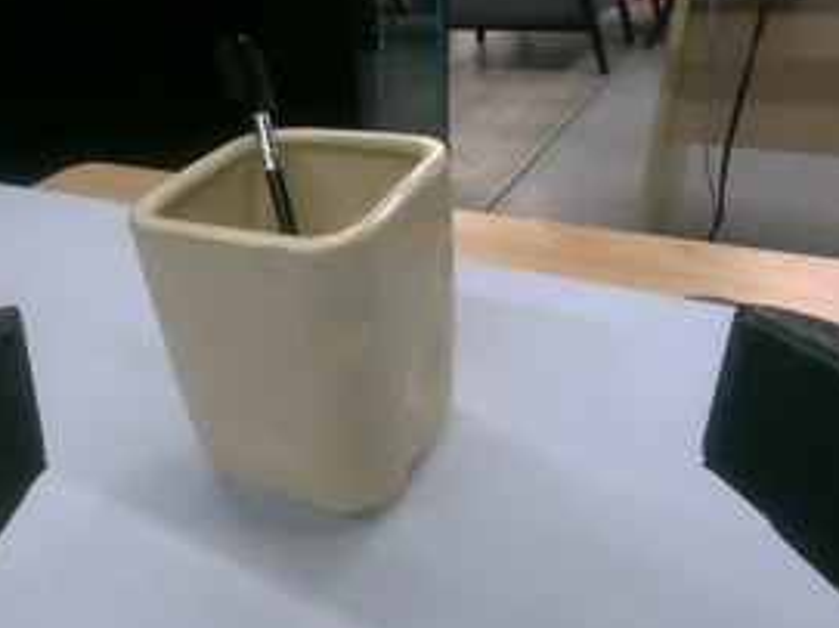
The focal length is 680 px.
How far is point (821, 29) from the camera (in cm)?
113.5
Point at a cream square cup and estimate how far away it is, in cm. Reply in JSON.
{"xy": [301, 320], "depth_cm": 17.8}
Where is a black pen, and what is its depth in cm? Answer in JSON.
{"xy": [267, 146], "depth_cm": 23.4}
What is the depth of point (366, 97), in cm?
152.5
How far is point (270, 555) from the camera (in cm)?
22.3
